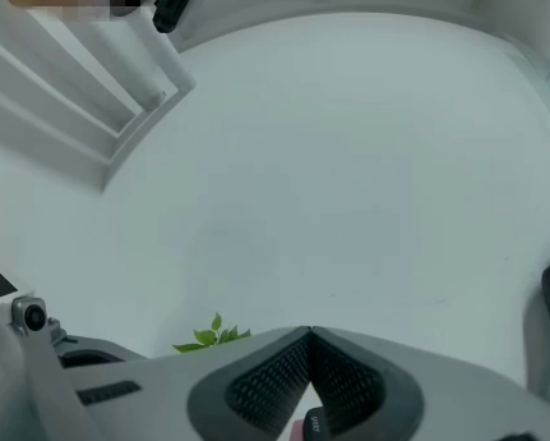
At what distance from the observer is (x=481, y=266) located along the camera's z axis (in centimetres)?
34.2

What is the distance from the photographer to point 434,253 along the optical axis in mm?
395

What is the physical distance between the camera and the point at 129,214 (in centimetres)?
70.9

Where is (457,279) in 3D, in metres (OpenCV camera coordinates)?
(0.475, 0.153, 0.358)

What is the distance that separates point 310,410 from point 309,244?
414 millimetres

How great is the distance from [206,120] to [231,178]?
319mm

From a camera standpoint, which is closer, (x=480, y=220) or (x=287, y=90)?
(x=480, y=220)

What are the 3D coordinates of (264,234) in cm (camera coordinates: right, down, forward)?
(-2.8, 3.8, 53.1)

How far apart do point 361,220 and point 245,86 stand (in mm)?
715

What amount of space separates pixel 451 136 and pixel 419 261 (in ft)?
1.502

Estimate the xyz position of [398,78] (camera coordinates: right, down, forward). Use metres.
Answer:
(0.463, -0.578, 0.575)

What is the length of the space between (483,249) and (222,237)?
761 mm

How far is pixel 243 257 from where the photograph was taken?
0.530 meters

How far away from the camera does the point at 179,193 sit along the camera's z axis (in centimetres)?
65.6

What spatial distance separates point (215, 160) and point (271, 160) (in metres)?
0.202

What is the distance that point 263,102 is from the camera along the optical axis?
676 millimetres

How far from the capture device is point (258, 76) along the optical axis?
73.8 centimetres

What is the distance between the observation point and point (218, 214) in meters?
0.588

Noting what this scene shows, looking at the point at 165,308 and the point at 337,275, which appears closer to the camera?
the point at 337,275

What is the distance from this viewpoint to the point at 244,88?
0.731 meters

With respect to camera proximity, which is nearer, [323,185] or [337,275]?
[337,275]
